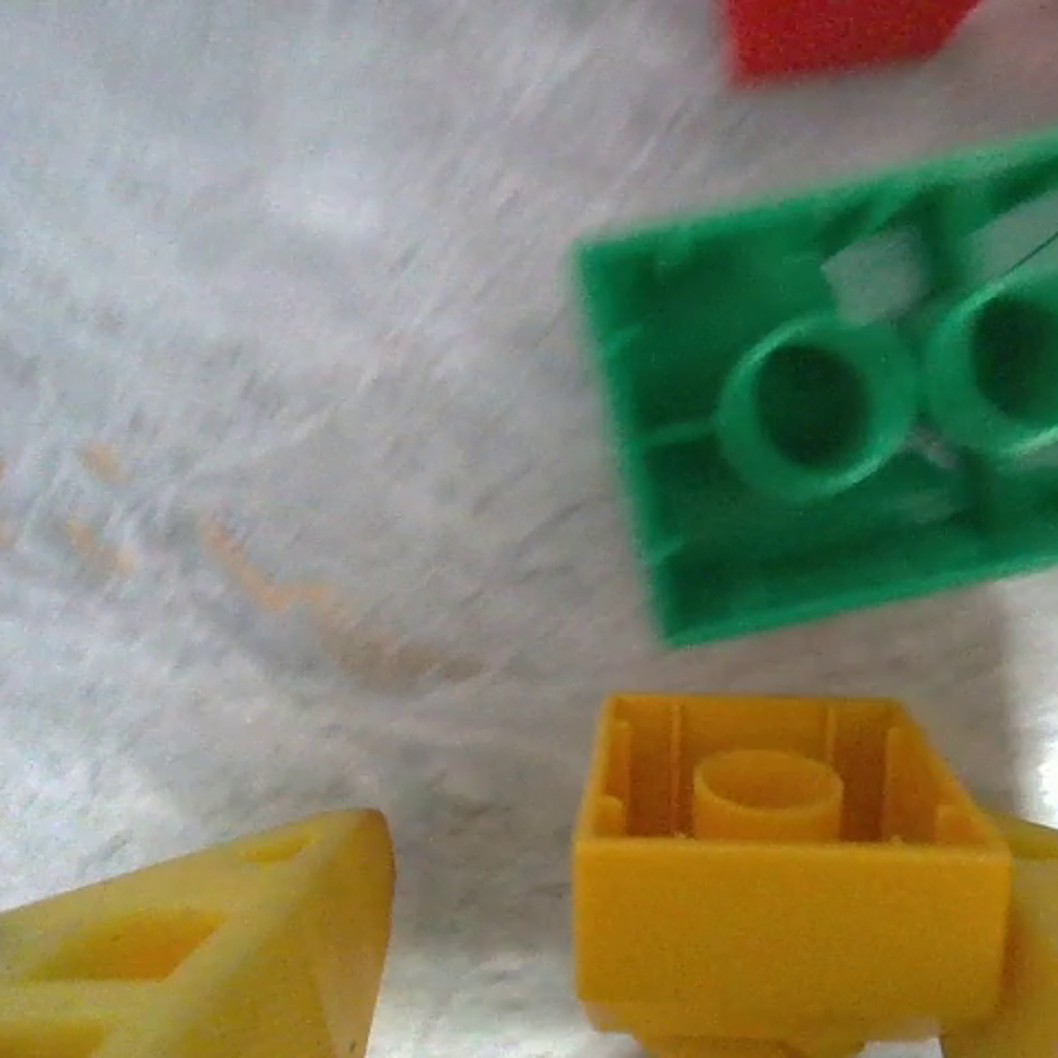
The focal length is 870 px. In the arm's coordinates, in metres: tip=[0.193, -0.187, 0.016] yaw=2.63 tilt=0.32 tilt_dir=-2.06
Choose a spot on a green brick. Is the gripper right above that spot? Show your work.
Green brick: at (977, 417)
Where the gripper would land: (646, 855)
Error right in the image ≈ 0.026 m
Error up in the image ≈ 0.047 m
Image right, in the arm's axes = (cos(yaw), sin(yaw)) = (cos(2.63), sin(2.63)) = (-0.872, 0.490)
Image up, in the arm's axes = (-sin(yaw), cos(yaw)) = (-0.490, -0.872)
Move = error right · image right + error up · image up = 0.026 · (-0.872, 0.490) + 0.047 · (-0.490, -0.872) = (-0.046, -0.028) m
Goal = tip + move = (0.193, -0.187) + (-0.046, -0.028) = (0.147, -0.215) m
Distance to move = √((-0.046)² + (-0.028)²) = 0.054 m
Lined up (within 0.02 m)? 0.054 ≥ 0.02, so no
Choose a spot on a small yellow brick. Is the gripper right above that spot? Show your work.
Small yellow brick: at (790, 884)
Where the gripper would land: (646, 855)
Error right in the image ≈ 0.010 m
Error up in the image ≈ 0.013 m (measured in the arm's xy plane; from this camera angle, the point appears below the landing spot)
Image right, in the arm's axes = (cos(yaw), sin(yaw)) = (cos(2.63), sin(2.63)) = (-0.872, 0.490)
Image up, in the arm's axes = (-sin(yaw), cos(yaw)) = (-0.490, -0.872)
Move = error right · image right + error up · image up = 0.010 · (-0.872, 0.490) + 0.013 · (-0.490, -0.872) = (-0.015, -0.006) m
Goal = tip + move = (0.193, -0.187) + (-0.015, -0.006) = (0.178, -0.193) m
Distance to move = √((-0.015)² + (-0.006)²) = 0.016 m
Lined up (within 0.02 m)? 0.016 < 0.02, so yes
